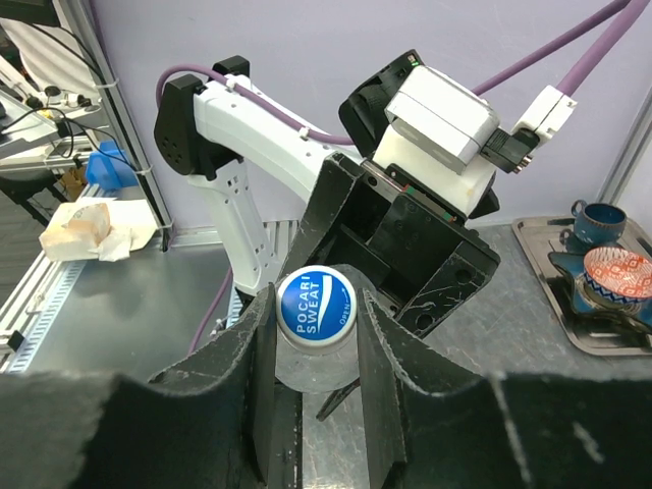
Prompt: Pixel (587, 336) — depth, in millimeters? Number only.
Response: 653

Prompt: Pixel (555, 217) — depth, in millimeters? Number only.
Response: 876

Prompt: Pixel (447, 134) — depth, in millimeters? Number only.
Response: 160

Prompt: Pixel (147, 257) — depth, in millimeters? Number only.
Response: 871

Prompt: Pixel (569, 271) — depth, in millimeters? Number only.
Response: 715

